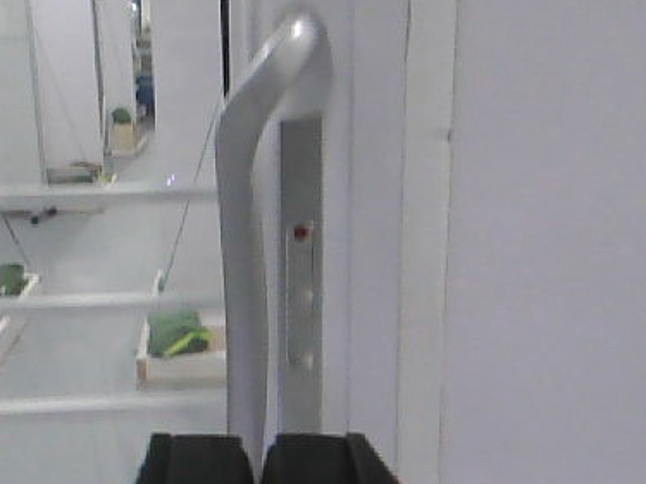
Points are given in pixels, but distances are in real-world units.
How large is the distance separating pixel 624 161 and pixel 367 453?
49.8 centimetres

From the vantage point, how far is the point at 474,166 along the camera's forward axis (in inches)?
22.16

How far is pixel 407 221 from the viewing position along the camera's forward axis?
572mm

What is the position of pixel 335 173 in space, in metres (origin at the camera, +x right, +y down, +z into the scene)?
(0.008, -0.044, 0.554)

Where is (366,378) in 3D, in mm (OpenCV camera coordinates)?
(30, 94, 597)

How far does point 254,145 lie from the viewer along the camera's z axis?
1.491 feet

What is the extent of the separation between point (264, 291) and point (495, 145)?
0.175m

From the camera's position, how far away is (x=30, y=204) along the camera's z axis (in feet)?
1.727

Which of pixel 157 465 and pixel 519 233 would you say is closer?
pixel 157 465

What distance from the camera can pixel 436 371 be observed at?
613mm

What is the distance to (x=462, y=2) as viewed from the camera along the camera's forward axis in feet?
1.681

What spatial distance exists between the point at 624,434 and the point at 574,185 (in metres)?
0.205

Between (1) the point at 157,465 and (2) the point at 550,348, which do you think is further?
(2) the point at 550,348

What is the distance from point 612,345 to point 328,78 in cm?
28.8

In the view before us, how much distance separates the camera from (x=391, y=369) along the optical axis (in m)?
0.603

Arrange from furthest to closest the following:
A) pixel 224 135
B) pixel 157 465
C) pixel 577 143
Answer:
pixel 577 143
pixel 224 135
pixel 157 465

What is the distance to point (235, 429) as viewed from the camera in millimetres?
556

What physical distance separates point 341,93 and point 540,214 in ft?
0.516

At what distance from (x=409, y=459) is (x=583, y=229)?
0.199 m

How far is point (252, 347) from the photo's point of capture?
562 mm

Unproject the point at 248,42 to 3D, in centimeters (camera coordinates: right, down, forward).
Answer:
(-4.5, -12.1, 52.4)

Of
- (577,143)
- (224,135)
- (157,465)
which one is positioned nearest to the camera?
(157,465)
